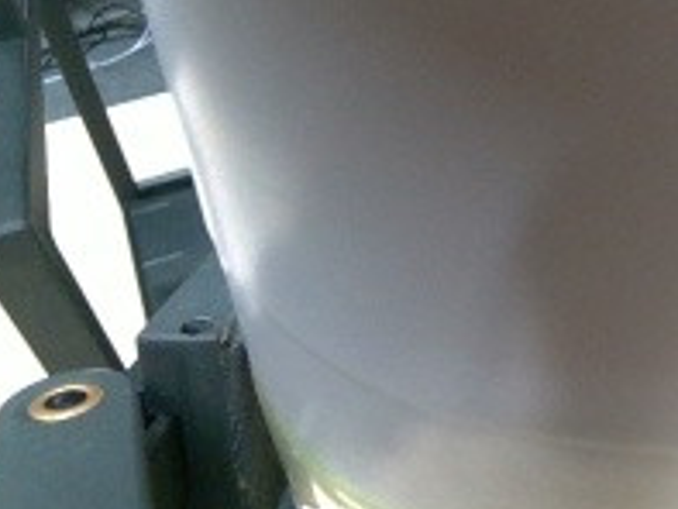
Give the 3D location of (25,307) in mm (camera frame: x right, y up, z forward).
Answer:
(-50, -9, 136)

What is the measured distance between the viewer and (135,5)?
207.9 centimetres

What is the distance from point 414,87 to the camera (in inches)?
1.72

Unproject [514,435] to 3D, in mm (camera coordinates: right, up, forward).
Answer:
(14, -15, 59)

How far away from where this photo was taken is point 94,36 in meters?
2.04

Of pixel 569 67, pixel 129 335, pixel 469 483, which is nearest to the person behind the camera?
pixel 569 67

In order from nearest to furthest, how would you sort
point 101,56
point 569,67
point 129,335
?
point 569,67
point 129,335
point 101,56

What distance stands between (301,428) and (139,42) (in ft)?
6.61

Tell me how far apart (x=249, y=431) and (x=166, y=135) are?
14.47 inches

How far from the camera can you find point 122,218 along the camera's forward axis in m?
0.37

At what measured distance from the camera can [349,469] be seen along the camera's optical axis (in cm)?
7.3

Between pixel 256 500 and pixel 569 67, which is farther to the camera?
pixel 256 500

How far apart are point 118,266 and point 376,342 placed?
29.7cm

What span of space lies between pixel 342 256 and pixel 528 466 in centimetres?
2.4

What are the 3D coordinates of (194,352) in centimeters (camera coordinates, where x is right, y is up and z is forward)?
(-1.3, -0.9, 7.7)

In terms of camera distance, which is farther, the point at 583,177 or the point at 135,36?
the point at 135,36

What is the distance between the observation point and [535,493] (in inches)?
2.47

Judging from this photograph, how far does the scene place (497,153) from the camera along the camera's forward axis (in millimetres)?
44

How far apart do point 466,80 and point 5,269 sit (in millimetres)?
107

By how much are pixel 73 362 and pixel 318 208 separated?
0.10 metres

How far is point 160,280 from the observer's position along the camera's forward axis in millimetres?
318

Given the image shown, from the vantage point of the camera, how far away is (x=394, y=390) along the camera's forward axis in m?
0.06

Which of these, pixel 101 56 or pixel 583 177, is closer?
pixel 583 177
